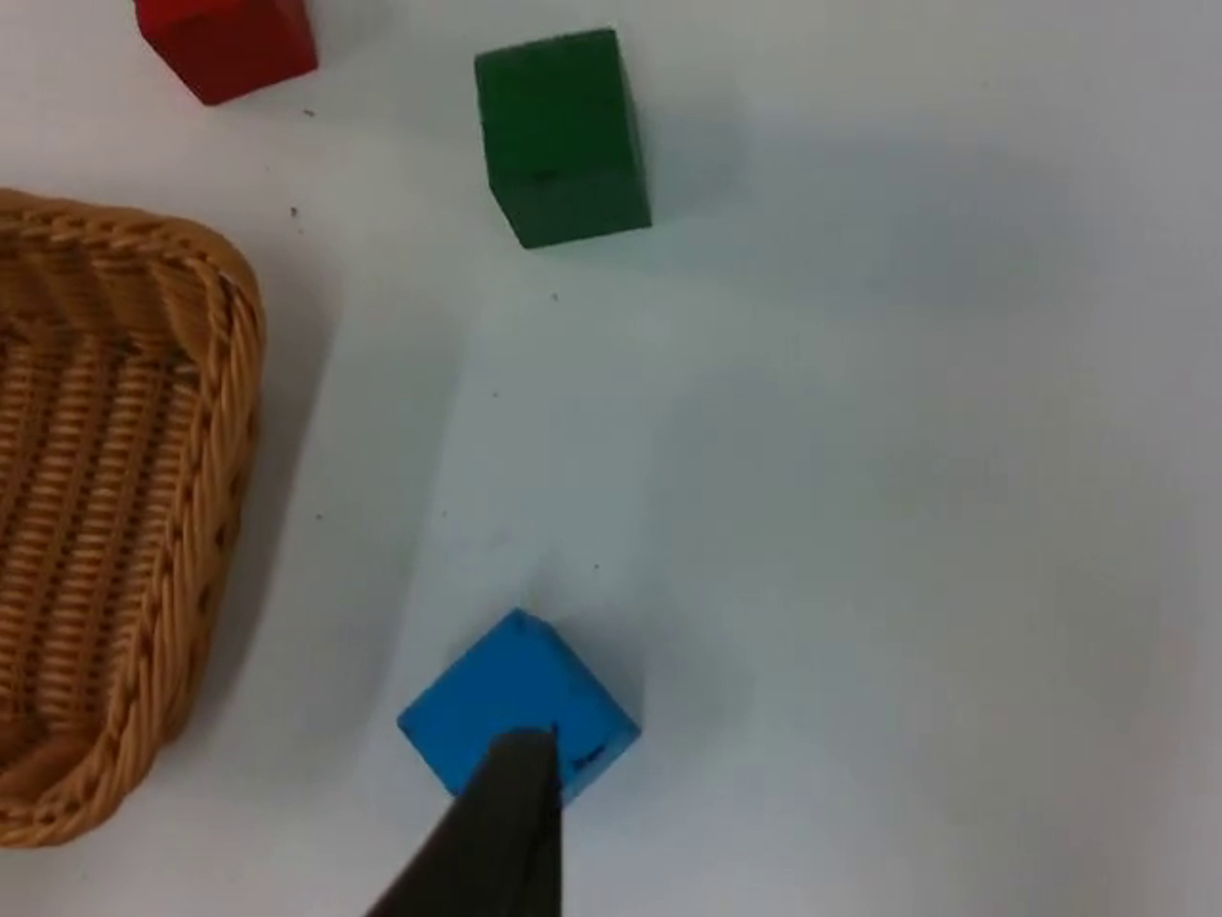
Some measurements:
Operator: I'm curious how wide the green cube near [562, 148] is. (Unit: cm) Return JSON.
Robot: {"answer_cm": 4.9}
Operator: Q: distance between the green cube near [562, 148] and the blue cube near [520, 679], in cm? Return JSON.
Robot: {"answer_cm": 17.2}
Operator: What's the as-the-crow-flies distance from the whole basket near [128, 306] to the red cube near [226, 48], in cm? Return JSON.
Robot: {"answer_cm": 10.5}
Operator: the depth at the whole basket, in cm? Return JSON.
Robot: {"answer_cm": 40.9}
